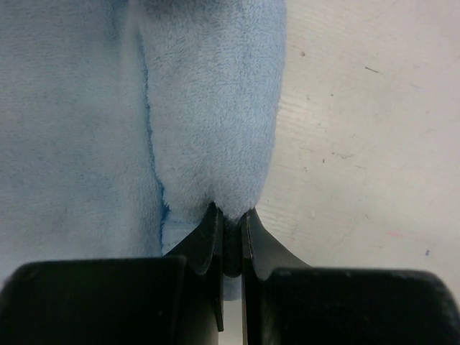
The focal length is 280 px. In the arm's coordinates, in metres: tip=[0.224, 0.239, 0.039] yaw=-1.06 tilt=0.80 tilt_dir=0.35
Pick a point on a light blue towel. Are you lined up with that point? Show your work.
Light blue towel: at (208, 108)
Where the gripper would land if lowered vertically: (225, 200)
Offset right in the picture ≈ -0.012 m
Offset up in the picture ≈ 0.054 m
Picture right, in the arm's axes = (cos(yaw), sin(yaw)) = (cos(-1.06), sin(-1.06)) = (0.489, -0.872)
Picture up, in the arm's axes = (-sin(yaw), cos(yaw)) = (0.872, 0.489)
Move = offset right × picture right + offset up × picture up = -0.012 × (0.489, -0.872) + 0.054 × (0.872, 0.489) = (0.041, 0.037) m
New position = tip + move = (0.224, 0.239) + (0.041, 0.037) = (0.265, 0.276) m
Distance to move = √(0.041² + 0.037²) = 0.055 m
Lined up (within 0.02 m)? 0.055 ≥ 0.02, so no
